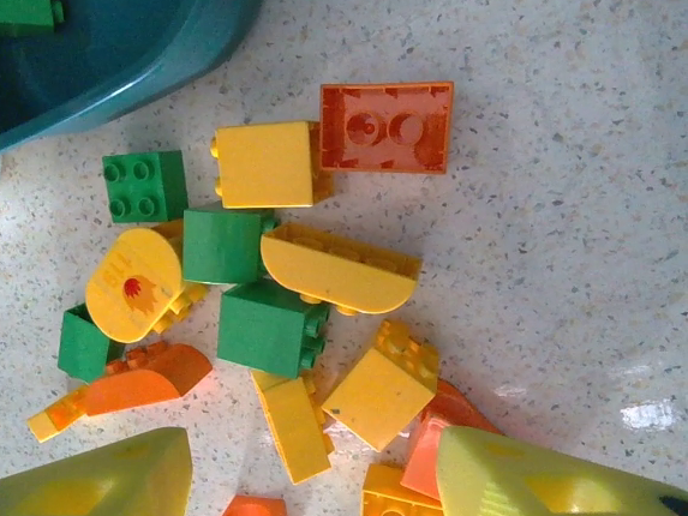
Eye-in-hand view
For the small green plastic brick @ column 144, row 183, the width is 3.6 cm.
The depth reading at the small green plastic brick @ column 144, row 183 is 21.3 cm.
